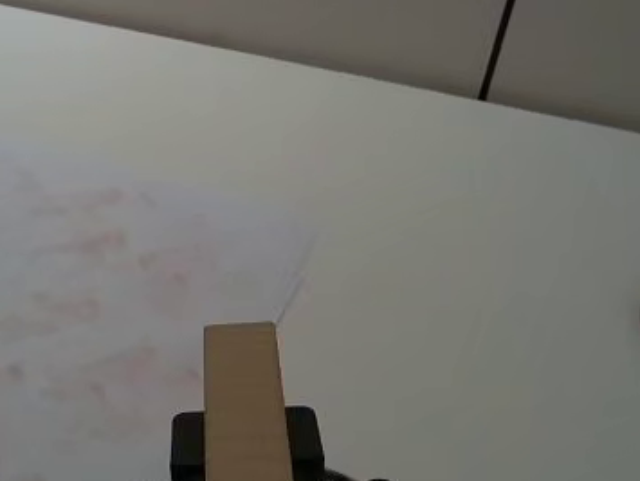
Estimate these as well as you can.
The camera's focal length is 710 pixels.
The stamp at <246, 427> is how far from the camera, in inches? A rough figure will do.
6
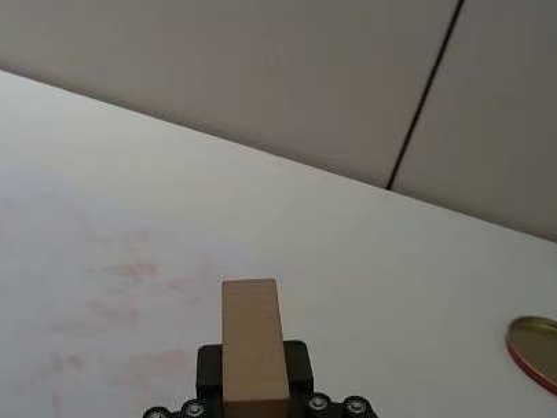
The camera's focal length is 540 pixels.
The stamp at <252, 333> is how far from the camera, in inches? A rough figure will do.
6
